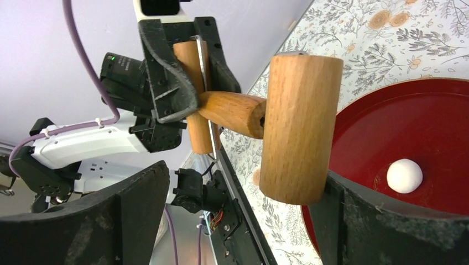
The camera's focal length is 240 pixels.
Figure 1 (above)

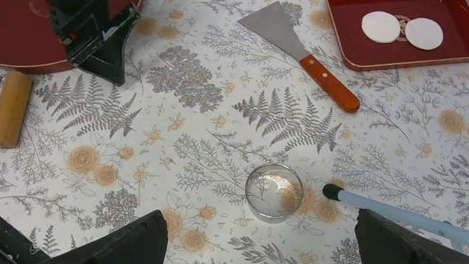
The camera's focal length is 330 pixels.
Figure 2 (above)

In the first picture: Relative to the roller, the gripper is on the left.
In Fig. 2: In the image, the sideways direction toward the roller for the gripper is left.
